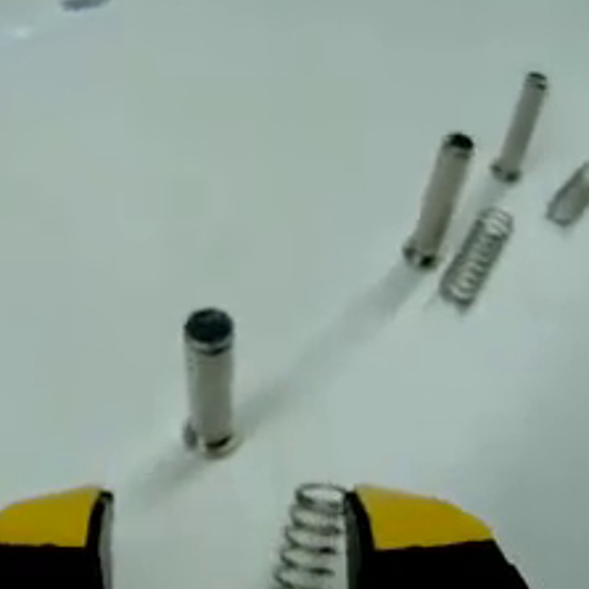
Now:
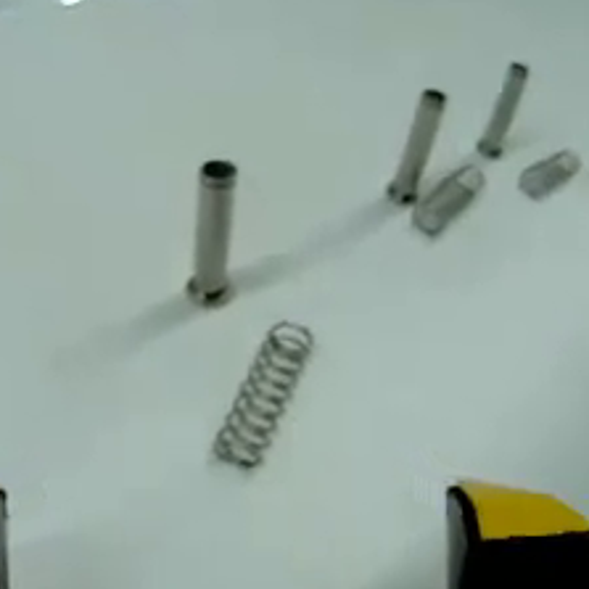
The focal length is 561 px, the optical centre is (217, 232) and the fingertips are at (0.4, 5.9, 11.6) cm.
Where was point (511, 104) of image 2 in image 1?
[529, 122]
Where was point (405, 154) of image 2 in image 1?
[424, 213]
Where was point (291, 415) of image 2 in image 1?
out of view
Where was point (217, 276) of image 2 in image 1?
[221, 429]
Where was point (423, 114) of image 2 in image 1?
[445, 166]
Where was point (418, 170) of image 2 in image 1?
[441, 229]
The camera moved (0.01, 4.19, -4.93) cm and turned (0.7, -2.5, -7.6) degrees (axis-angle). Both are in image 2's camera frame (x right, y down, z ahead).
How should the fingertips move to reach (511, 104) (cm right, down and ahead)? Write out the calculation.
In image 1: (529, 122)
Lens distortion: too large to triangulate
Estimated depth ≈ 27.8 cm
Right of the camera ≈ 16.4 cm
Down from the camera ≈ -7.2 cm
From the fingertips = (right, down, depth) - fingertips = (16.4, -7.2, 27.8) - (0.4, 5.9, 11.6) = (16.0, -13.1, 16.2) cm
Between the fingers? no
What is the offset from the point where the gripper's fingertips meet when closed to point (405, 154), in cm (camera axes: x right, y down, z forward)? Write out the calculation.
In image 1: (424, 213)
Lens distortion: small
With the camera's turn undone = (424, 213) rotated by (-0.7, 2.5, 7.6) degrees = (452, 249)
Parallax in y = 249 - 154 = 95 px
Pixels from centre = 249 - 232 = 17 px
Depth = (focal length * move down - pixels from centre * move ahead) / parallax = (561 * 4.19 - 17 * (-4.93)) / 95 = (2350.59 - (-83.81)) / 95 = 2434.4 / 95 = 25.6 cm
Right of the camera ≈ 9.0 cm
Down from the camera ≈ -3.7 cm
From the fingertips = (right, down, depth) - fingertips = (9.0, -3.7, 25.6) - (0.4, 5.9, 11.6) = (8.6, -9.6, 14.0) cm
Between the fingers? no
